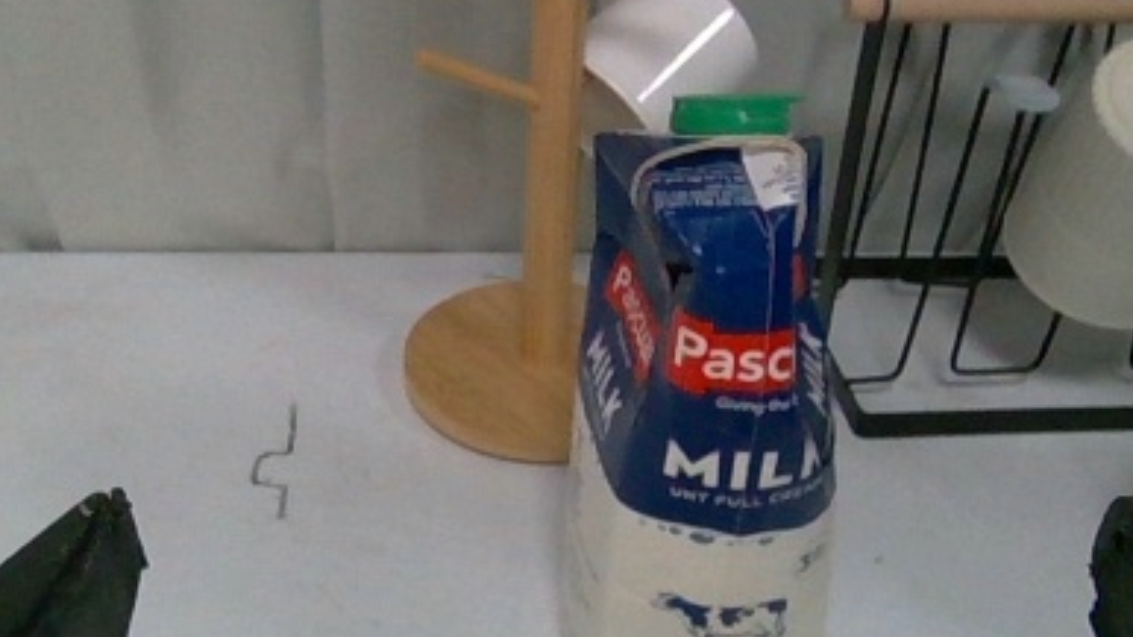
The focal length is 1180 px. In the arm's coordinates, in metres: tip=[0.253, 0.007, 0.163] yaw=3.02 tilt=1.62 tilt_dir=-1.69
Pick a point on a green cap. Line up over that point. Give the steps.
Green cap: at (700, 115)
Spot straight below the gripper: below the picture
Gap right in the picture: about 0.045 m
Gap up in the picture: about 0.199 m
Picture right, in the arm's axes = (cos(yaw), sin(yaw)) = (cos(3.02), sin(3.02)) = (-0.993, 0.121)
Picture up, in the arm's axes = (-sin(yaw), cos(yaw)) = (-0.121, -0.993)
Move = gap right * picture right + gap up * picture up = 0.045 * (-0.993, 0.121) + 0.199 * (-0.121, -0.993) = (-0.069, -0.192) m
Goal = tip + move = (0.253, 0.007) + (-0.069, -0.192) = (0.184, -0.185) m
Distance to move = sqrt((-0.069)^2 + (-0.192)^2) = 0.204 m
Lined up before the move (within 0.02 m)? 0.204 >= 0.02, so no
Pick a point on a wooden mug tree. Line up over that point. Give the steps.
Wooden mug tree: at (491, 356)
Spot straight below the gripper: below the picture
Gap right in the picture: about 0.000 m
Gap up in the picture: about 0.369 m
Picture right, in the arm's axes = (cos(yaw), sin(yaw)) = (cos(3.02), sin(3.02)) = (-0.993, 0.121)
Picture up, in the arm's axes = (-sin(yaw), cos(yaw)) = (-0.121, -0.993)
Move = gap right * picture right + gap up * picture up = 0.000 * (-0.993, 0.121) + 0.369 * (-0.121, -0.993) = (-0.045, -0.366) m
Goal = tip + move = (0.253, 0.007) + (-0.045, -0.366) = (0.208, -0.359) m
Distance to move = sqrt((-0.045)^2 + (-0.366)^2) = 0.369 m
Lined up before the move (within 0.02 m)? 0.369 >= 0.02, so no
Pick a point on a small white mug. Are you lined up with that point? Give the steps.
Small white mug: at (673, 36)
Spot straight below the gripper: below the picture
Gap right in the picture: about 0.068 m
Gap up in the picture: about 0.378 m
Picture right, in the arm's axes = (cos(yaw), sin(yaw)) = (cos(3.02), sin(3.02)) = (-0.993, 0.121)
Picture up, in the arm's axes = (-sin(yaw), cos(yaw)) = (-0.121, -0.993)
Move = gap right * picture right + gap up * picture up = 0.068 * (-0.993, 0.121) + 0.378 * (-0.121, -0.993) = (-0.113, -0.367) m
Goal = tip + move = (0.253, 0.007) + (-0.113, -0.367) = (0.140, -0.360) m
Distance to move = sqrt((-0.113)^2 + (-0.367)^2) = 0.384 m
Lined up (within 0.02 m)? 0.384 >= 0.02, so no
